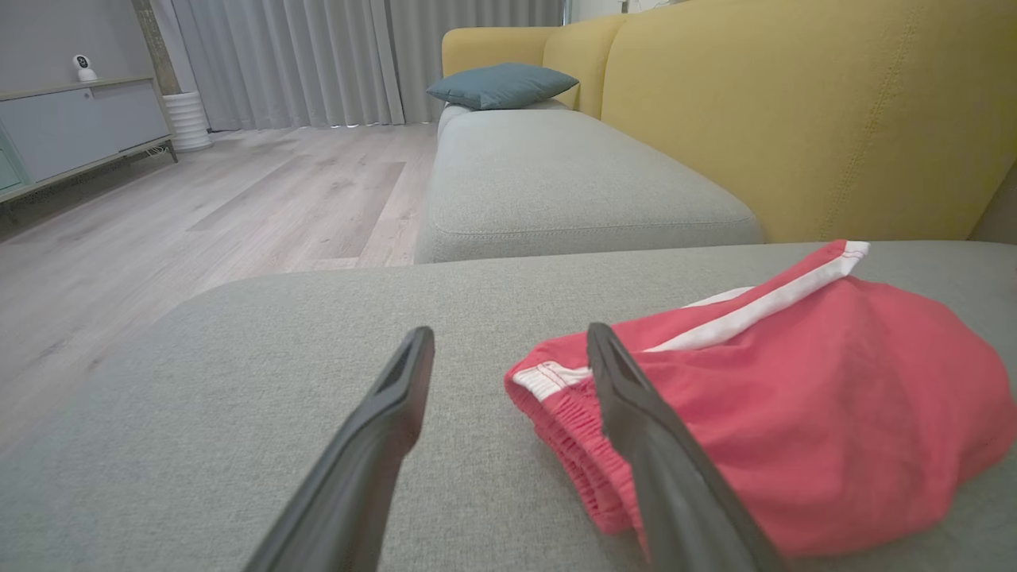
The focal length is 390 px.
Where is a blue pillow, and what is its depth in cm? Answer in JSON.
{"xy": [500, 83], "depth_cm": 151.5}
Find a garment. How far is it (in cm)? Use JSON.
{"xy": [810, 413], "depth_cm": 14.7}
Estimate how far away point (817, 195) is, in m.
0.569
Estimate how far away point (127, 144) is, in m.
2.010
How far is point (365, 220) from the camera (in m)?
1.504
